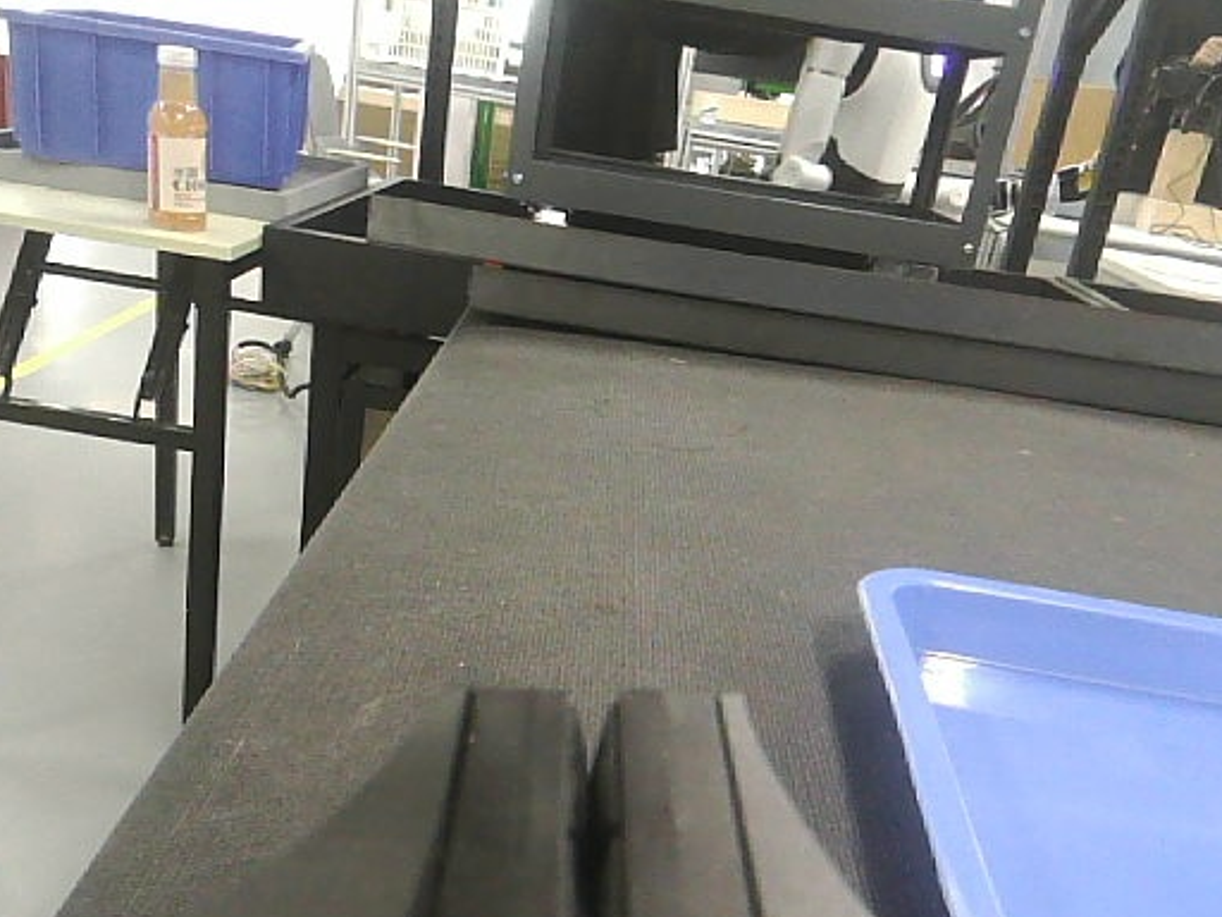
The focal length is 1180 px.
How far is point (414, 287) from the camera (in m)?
1.073
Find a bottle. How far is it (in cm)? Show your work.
Location: (180, 142)
Endpoints: (177, 48), (177, 228)
Size in the image = 228 − 48 = 180 px
Real size ≈ 19.4 cm
Distance from the camera = focal length × real size / size in the image = 1180 × 19.4 / 180 = 127.2 cm
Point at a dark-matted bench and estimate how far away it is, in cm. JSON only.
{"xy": [619, 476], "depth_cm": 67.2}
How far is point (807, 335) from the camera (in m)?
0.962
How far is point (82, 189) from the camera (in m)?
1.507
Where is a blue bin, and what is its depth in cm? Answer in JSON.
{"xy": [72, 79], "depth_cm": 146.8}
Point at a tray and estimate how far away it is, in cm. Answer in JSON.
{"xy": [1168, 834], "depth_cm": 39.9}
